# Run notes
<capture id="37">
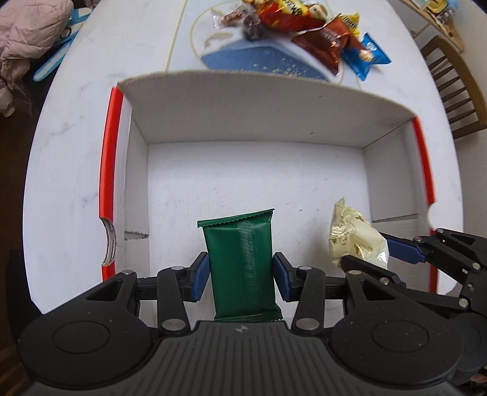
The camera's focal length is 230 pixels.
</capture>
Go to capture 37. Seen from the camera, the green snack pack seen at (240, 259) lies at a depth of 0.149 m.
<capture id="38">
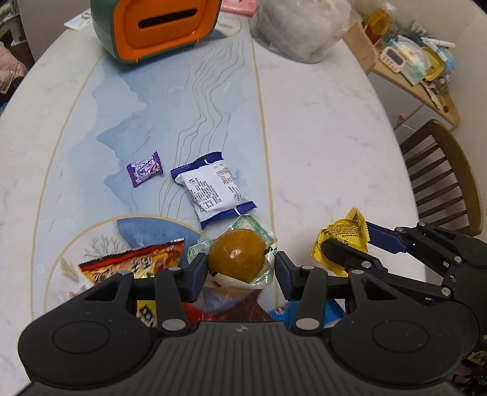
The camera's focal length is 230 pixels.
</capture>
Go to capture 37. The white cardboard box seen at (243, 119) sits 0.204 m from the camera.
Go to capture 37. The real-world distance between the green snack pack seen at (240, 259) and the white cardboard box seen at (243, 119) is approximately 0.129 m.
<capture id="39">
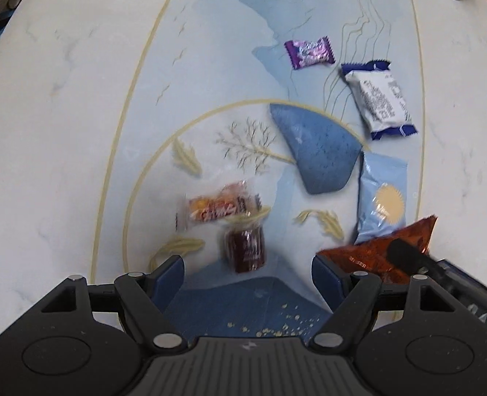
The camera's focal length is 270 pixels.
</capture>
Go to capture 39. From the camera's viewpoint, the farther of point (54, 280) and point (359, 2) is point (359, 2).
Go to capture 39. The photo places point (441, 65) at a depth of 0.262 m.
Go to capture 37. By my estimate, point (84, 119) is 0.224 m from the camera.
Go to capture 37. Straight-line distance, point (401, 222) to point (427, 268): 0.062 m.
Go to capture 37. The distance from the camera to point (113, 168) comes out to 0.129 m.
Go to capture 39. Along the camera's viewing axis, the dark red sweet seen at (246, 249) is 0.186 m out.
